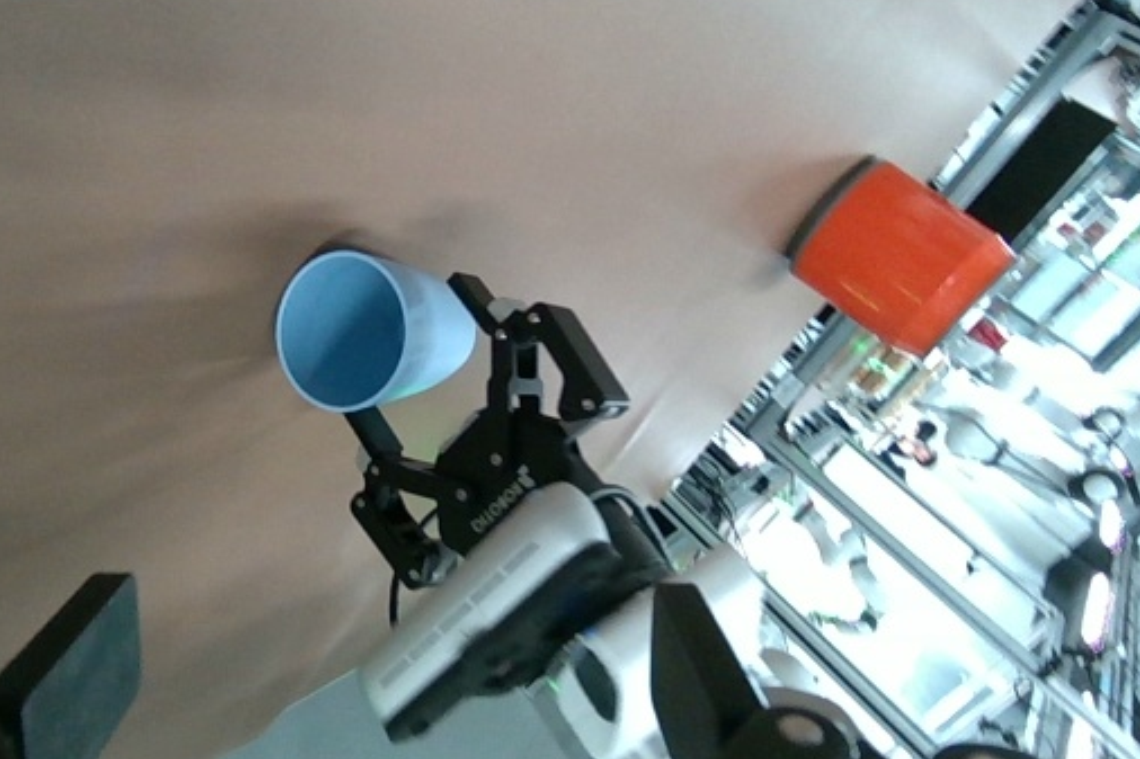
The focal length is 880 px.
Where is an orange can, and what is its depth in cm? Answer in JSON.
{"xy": [882, 246], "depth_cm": 104.4}
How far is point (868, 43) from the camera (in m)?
0.809
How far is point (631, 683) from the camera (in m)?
0.315
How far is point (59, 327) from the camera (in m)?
0.355
